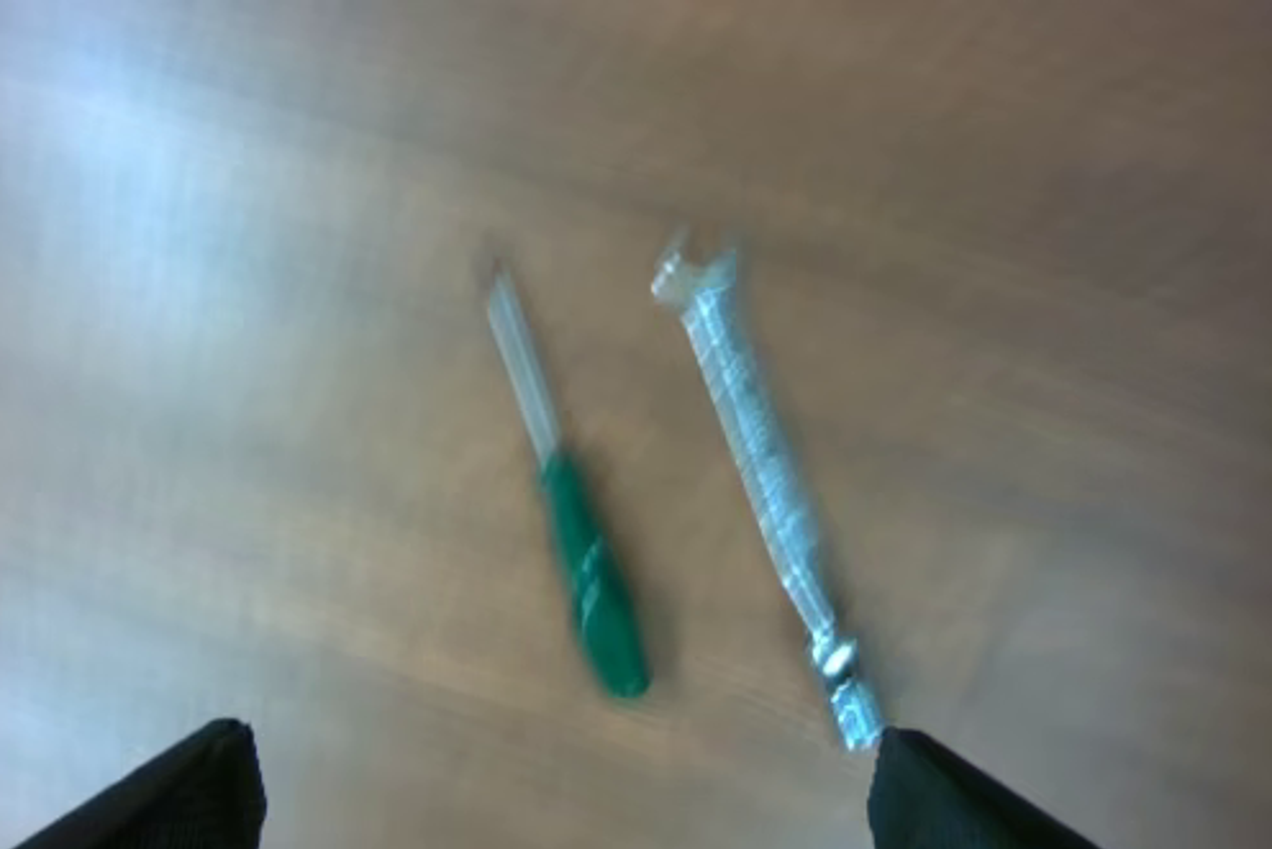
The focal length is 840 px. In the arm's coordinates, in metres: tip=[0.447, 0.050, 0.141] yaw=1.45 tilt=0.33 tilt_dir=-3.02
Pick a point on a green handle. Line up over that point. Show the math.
Green handle: at (603, 606)
Where the gripper would land: (608, 521)
Error right in the picture ≈ -0.001 m
Error up in the picture ≈ -0.024 m
Picture right, in the arm's axes = (cos(yaw), sin(yaw)) = (cos(1.45), sin(1.45)) = (0.121, 0.993)
Picture up, in the arm's axes = (-sin(yaw), cos(yaw)) = (-0.993, 0.121)
Move = error right * picture right + error up * picture up = -0.001 * (0.121, 0.993) + (-0.024) * (-0.993, 0.121) = (0.024, -0.004) m
Target = tip + move = (0.447, 0.050) + (0.024, -0.004) = (0.471, 0.046) m
Distance to move = sqrt(0.024^2 + (-0.004)^2) = 0.024 m
Lined up before moving (within 0.02 m)? 0.024 >= 0.02, so no
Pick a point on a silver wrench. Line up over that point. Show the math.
Silver wrench: at (693, 291)
Where the gripper would land: (608, 521)
Error right in the picture ≈ 0.023 m
Error up in the picture ≈ 0.067 m
Picture right, in the arm's axes = (cos(yaw), sin(yaw)) = (cos(1.45), sin(1.45)) = (0.121, 0.993)
Picture up, in the arm's axes = (-sin(yaw), cos(yaw)) = (-0.993, 0.121)
Move = error right * picture right + error up * picture up = 0.023 * (0.121, 0.993) + 0.067 * (-0.993, 0.121) = (-0.064, 0.031) m
Target = tip + move = (0.447, 0.050) + (-0.064, 0.031) = (0.383, 0.081) m
Distance to move = sqrt((-0.064)^2 + 0.031^2) = 0.071 m
Lined up before moving (within 0.02 m)? 0.071 >= 0.02, so no
